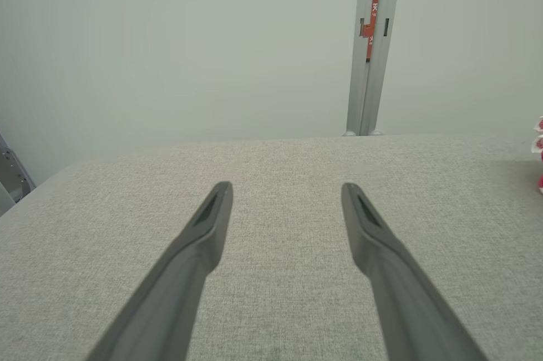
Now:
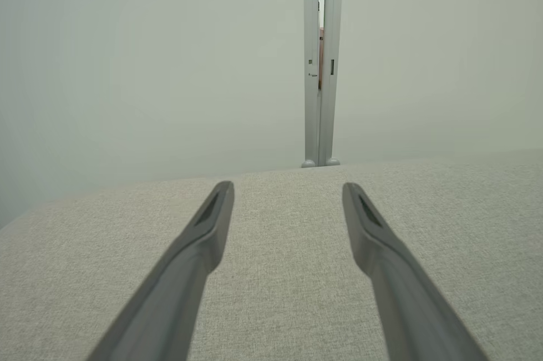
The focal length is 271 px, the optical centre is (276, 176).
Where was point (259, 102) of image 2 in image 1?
[302, 64]
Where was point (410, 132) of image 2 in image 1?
[466, 105]
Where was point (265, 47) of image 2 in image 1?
[314, 1]
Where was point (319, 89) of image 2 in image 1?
[368, 52]
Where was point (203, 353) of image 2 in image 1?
[255, 318]
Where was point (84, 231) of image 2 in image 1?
[126, 185]
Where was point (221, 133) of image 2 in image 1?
[260, 97]
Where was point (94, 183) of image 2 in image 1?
[132, 143]
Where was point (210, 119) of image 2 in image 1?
[249, 82]
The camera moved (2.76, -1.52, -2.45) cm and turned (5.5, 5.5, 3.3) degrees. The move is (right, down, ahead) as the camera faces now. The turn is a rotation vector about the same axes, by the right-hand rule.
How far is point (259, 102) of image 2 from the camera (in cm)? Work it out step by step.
Match in image 1: (302, 64)
Lens distortion: small
With the camera's turn undone = (302, 64) rotated by (-5.5, -5.5, -3.3) degrees = (270, 93)
Shift in x = 270 - 259 = 11 px
Pixels from centre = 270 - 276 = -6 px
Depth = (focal length * move right - pixels from centre * move ahead) / shift = (271 * 2.76 - (-6) * (-2.45)) / 11 = (747.96 - 14.7) / 11 = 733.26 / 11 = 66.7 cm
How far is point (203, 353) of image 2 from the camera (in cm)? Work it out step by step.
Match in image 1: (255, 318)
Lens distortion: small
With the camera's turn undone = (255, 318) rotated by (-5.5, -5.5, -3.3) degrees = (236, 357)
Shift in x = 236 - 203 = 33 px
Pixels from centre = 236 - 276 = -40 px
Depth = (focal length * move right - pixels from centre * move ahead) / shift = (271 * 2.76 - (-40) * (-2.45)) / 33 = (747.96 - 98) / 33 = 649.96 / 33 = 19.7 cm
